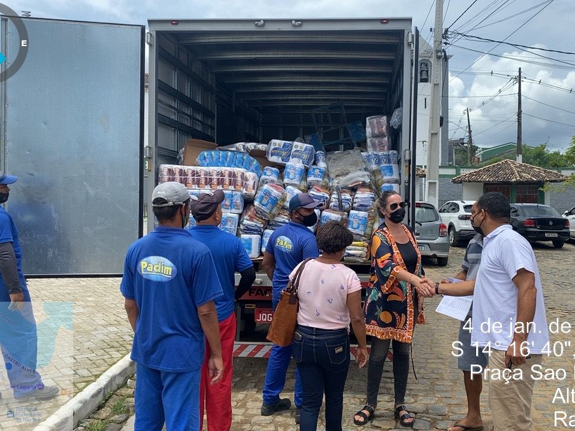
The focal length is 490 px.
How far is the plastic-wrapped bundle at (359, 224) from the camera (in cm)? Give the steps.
Edges: (357, 210), (357, 239)
Physical span ≈ 28.7 cm
Span in the image = 239 - 210 = 29 px
Distance from the camera = focal length * physical span / span in the image = 490 * 28.7 / 29 = 484.9 cm
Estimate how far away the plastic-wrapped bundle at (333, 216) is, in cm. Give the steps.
Edges: (319, 217), (347, 219)
Physical span ≈ 29.1 cm
Span in the image = sqrt((347 - 319)^2 + (219 - 217)^2) = 28 px
Distance from the camera = focal length * physical span / span in the image = 490 * 29.1 / 28 = 509.2 cm
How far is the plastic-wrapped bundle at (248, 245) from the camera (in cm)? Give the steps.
Edges: (251, 234), (251, 258)
Physical span ≈ 23.3 cm
Span in the image = 258 - 234 = 24 px
Distance from the camera = focal length * physical span / span in the image = 490 * 23.3 / 24 = 475.7 cm
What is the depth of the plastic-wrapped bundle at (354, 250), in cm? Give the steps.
Edges: (344, 253), (368, 253)
Physical span ≈ 23.3 cm
Span in the image = 368 - 344 = 24 px
Distance from the camera = focal length * physical span / span in the image = 490 * 23.3 / 24 = 475.7 cm
